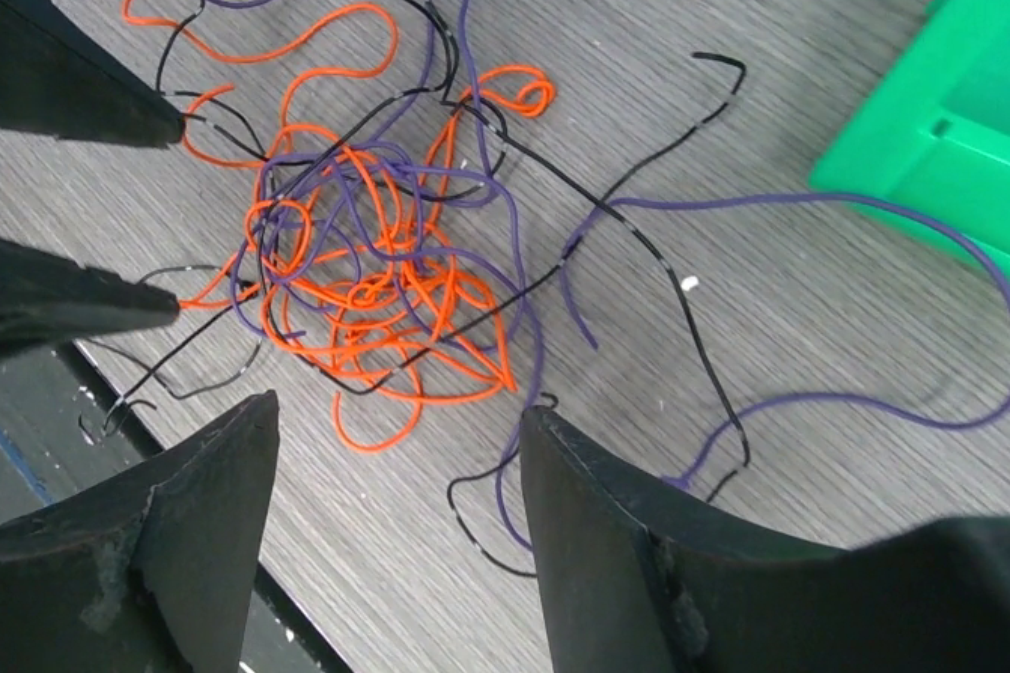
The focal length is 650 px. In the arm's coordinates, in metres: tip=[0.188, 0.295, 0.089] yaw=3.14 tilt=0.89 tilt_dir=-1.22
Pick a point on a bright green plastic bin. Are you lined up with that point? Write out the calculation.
Bright green plastic bin: at (938, 146)
Going straight down, the gripper lands at: (490, 378)
Gap right in the picture: about 0.108 m
Gap up in the picture: about 0.057 m
Picture right, in the arm's axes = (cos(yaw), sin(yaw)) = (cos(3.14), sin(3.14)) = (-1.000, 0.002)
Picture up, in the arm's axes = (-sin(yaw), cos(yaw)) = (-0.002, -1.000)
Move = gap right * picture right + gap up * picture up = 0.108 * (-1.000, 0.002) + 0.057 * (-0.002, -1.000) = (-0.108, -0.057) m
New position = tip + move = (0.188, 0.295) + (-0.108, -0.057) = (0.080, 0.238) m
Distance to move = sqrt((-0.108)^2 + (-0.057)^2) = 0.122 m
Lined up (within 0.02 m)? 0.122 >= 0.02, so no
